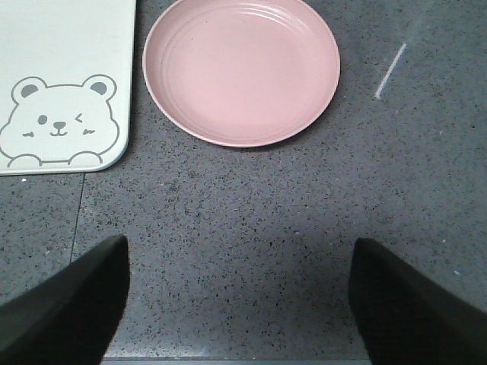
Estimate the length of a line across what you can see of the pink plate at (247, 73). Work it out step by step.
Actual size ≈ 19.4 cm
Edges: (144, 73), (338, 73)
Size in the image = 338 - 144 = 194 px
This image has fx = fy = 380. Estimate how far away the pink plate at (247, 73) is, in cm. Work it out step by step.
Distance from the camera = focal length × actual size / size in the image = 380 × 19.4 / 194 = 38.0 cm
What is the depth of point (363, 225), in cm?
35.1
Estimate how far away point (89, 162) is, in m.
0.363
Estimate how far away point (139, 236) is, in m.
0.343
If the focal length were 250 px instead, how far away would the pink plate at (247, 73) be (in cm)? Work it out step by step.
Distance from the camera = focal length × actual size / size in the image = 250 × 19.4 / 194 = 25.0 cm
